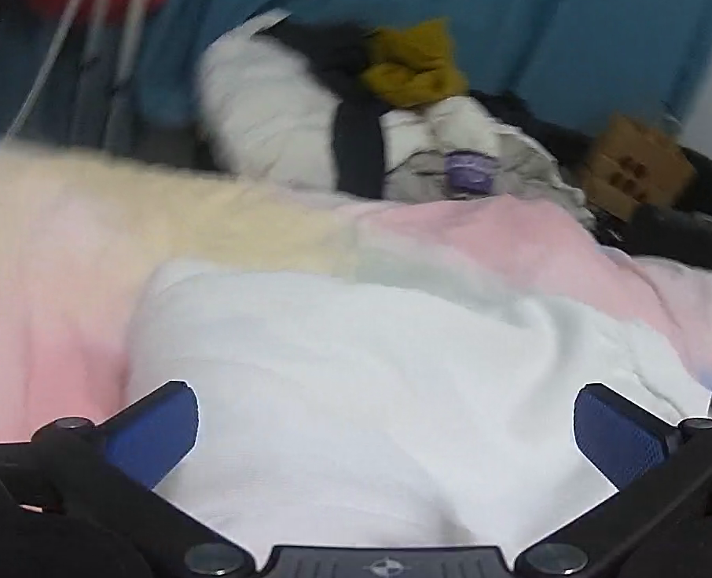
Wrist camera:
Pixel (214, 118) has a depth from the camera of 1119 mm.
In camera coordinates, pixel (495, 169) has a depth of 1229 mm.
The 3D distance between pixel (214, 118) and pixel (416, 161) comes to 430 mm.
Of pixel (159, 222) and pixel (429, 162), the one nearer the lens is pixel (159, 222).
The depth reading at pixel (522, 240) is 673 mm.
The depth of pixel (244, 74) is 1190 mm.
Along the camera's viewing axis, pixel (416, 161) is 1207 mm out.
